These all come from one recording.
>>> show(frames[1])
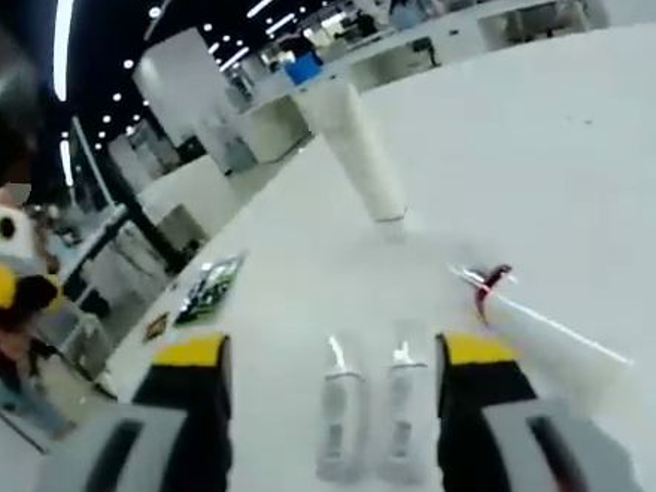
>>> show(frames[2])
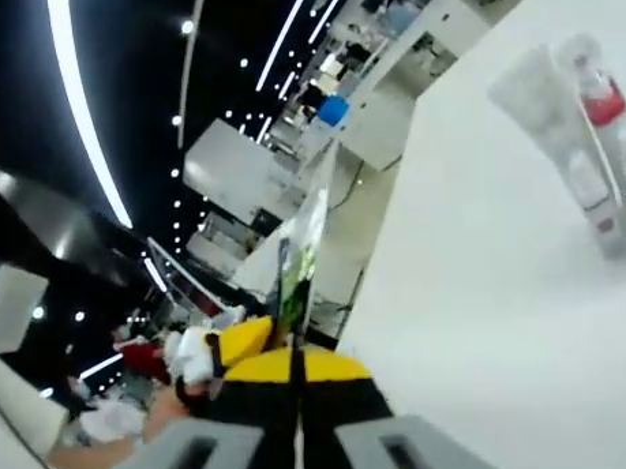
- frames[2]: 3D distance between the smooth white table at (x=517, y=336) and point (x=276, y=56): 584.1cm
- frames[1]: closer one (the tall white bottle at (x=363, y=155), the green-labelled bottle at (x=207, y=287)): The tall white bottle
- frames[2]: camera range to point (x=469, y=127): 50.1cm
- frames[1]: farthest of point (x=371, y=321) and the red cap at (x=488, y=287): Point (x=371, y=321)
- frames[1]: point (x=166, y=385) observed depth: 7.6cm
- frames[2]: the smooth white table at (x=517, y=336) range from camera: 21.6cm
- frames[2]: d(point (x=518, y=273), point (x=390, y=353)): 21.3cm
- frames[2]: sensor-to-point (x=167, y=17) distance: 195.2cm
